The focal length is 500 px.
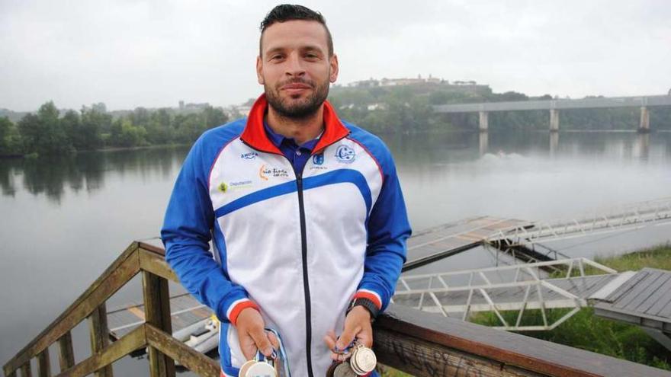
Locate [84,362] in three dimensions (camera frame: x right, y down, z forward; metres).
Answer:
(-1.26, 0.87, 2.49)

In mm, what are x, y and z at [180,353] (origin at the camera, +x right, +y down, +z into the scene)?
(-578, 616, 1855)

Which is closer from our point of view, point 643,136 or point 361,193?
point 361,193

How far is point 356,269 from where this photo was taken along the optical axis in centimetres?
146

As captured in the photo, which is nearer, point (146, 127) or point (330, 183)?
point (330, 183)

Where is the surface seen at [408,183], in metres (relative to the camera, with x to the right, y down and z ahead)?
(5.66, -0.36, 38.72)

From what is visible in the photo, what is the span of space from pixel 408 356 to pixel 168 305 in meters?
1.15

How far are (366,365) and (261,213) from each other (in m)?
0.49

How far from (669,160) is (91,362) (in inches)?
2242

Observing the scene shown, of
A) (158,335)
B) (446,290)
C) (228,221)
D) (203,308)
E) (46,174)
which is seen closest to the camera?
(228,221)

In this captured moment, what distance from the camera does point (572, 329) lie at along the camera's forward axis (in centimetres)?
898

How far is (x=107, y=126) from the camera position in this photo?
71.2 metres

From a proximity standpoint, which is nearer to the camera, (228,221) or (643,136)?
(228,221)

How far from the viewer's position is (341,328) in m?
1.41

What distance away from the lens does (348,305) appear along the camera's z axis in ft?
4.65

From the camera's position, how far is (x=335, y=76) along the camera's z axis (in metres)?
1.69

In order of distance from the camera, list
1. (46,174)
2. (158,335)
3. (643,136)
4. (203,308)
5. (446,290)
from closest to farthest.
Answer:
(158,335) < (446,290) < (203,308) < (46,174) < (643,136)

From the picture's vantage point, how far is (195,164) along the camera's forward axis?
4.85 feet

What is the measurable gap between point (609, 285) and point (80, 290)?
18559 millimetres

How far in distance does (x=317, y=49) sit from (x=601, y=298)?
763 centimetres

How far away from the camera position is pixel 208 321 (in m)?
14.1

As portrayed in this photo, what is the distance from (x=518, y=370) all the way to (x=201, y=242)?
0.94 m

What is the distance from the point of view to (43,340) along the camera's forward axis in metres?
2.94
